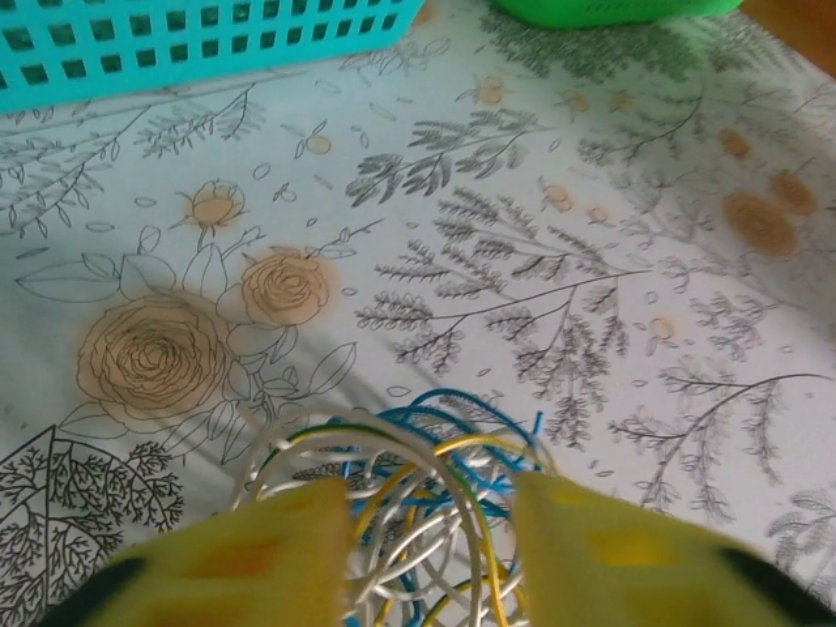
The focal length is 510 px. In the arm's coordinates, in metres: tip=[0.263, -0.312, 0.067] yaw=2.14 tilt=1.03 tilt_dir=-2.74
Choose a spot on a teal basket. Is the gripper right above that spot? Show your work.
Teal basket: at (68, 51)
Where the gripper would land: (399, 527)
Offset right in the picture ≈ -0.106 m
Offset up in the picture ≈ 0.126 m
Picture right, in the arm's axes = (cos(yaw), sin(yaw)) = (cos(2.14), sin(2.14)) = (-0.539, 0.842)
Picture up, in the arm's axes = (-sin(yaw), cos(yaw)) = (-0.842, -0.539)
Move = offset right · picture right + offset up · picture up = -0.106 · (-0.539, 0.842) + 0.126 · (-0.842, -0.539) = (-0.049, -0.157) m
Target = tip + move = (0.263, -0.312) + (-0.049, -0.157) = (0.214, -0.469) m
Distance to move = √((-0.049)² + (-0.157)²) = 0.164 m
Lined up (within 0.02 m)? 0.164 ≥ 0.02, so no
